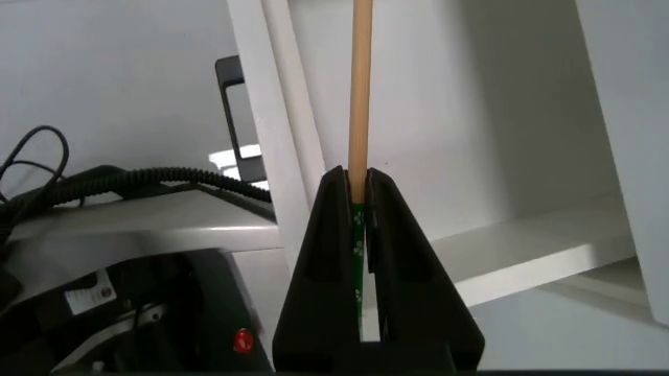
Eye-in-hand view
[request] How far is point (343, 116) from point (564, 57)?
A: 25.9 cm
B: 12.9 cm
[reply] A
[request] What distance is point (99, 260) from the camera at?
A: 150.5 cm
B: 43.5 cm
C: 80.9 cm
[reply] B
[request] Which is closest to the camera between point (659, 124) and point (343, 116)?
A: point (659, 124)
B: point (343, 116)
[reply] A
